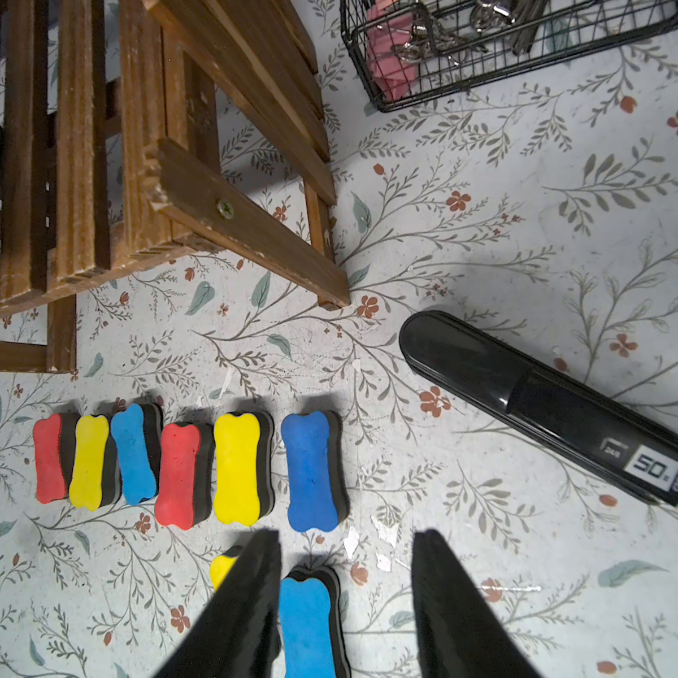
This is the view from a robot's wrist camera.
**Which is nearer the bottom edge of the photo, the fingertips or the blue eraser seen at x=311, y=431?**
The fingertips are closer to the bottom edge than the blue eraser seen at x=311, y=431.

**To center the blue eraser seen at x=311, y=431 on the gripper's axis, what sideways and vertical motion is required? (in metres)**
Aligning the claw with the blue eraser seen at x=311, y=431 in the tool frame takes 0.026 m to the left and 0.079 m down.

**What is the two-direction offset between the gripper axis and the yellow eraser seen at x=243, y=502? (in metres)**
Go 0.074 m to the left and 0.129 m down.

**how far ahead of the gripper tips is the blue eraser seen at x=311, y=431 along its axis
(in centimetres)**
About 13.5 cm, forward only.

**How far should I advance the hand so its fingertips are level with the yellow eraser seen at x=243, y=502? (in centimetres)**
Around 12.4 cm forward.

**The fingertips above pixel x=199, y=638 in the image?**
Yes.

